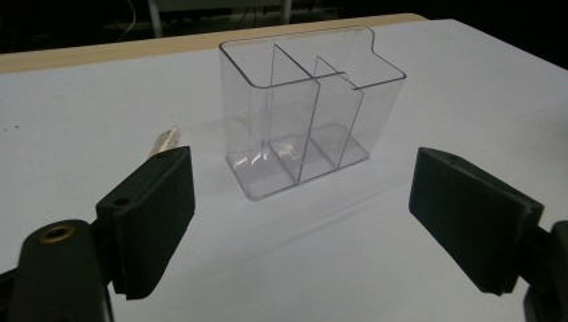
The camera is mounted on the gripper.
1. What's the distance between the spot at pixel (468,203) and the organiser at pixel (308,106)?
about 11.7 centimeters
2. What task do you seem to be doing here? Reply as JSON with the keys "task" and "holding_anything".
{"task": "possibly reaching towards the item in front to grasp or move it", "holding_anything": false}
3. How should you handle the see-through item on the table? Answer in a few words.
Grip gently, without squeezing its thin walls.
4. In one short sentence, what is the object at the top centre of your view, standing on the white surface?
It is a clear plastic organiser with dividers inside.
